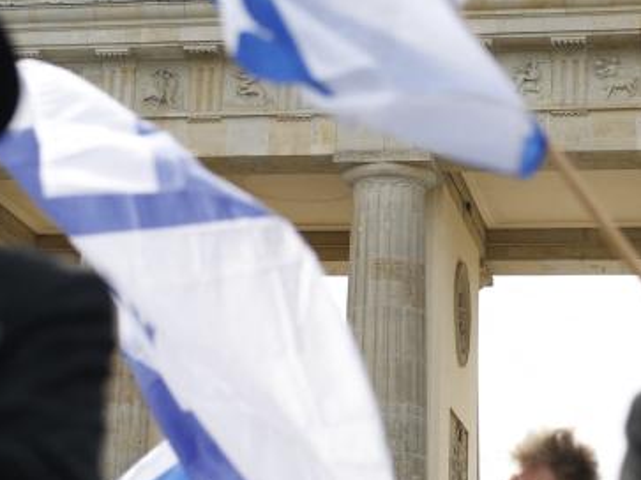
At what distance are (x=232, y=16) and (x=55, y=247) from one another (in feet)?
104

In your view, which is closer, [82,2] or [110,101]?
[110,101]

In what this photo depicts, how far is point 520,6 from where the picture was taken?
30.7m

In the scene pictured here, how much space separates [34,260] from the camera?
321cm

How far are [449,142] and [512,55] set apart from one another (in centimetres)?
2601

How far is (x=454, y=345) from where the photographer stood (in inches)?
1325

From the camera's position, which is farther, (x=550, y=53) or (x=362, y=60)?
(x=550, y=53)

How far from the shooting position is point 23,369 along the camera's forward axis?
2966 millimetres

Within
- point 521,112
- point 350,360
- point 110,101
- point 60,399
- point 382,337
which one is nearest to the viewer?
point 60,399

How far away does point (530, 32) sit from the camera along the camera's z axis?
3059 centimetres

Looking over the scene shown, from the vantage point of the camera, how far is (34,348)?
3.01m

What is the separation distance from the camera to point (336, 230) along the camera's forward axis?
120 ft

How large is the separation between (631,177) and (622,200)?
1.87 metres

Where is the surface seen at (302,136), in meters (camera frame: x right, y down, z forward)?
(-0.28, -1.62, 31.15)

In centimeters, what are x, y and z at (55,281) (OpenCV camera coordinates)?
(-42, 6, 313)

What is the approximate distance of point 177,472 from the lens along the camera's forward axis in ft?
29.7

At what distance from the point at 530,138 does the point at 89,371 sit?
237 centimetres

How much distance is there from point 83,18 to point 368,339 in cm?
710

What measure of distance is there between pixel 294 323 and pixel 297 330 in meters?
0.04

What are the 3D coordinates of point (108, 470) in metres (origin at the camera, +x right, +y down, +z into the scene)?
(-3.37, 3.65, 31.82)

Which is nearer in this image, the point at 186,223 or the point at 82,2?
the point at 186,223

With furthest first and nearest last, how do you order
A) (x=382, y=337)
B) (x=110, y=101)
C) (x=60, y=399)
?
(x=382, y=337) > (x=110, y=101) > (x=60, y=399)

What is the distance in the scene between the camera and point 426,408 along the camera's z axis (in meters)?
30.5
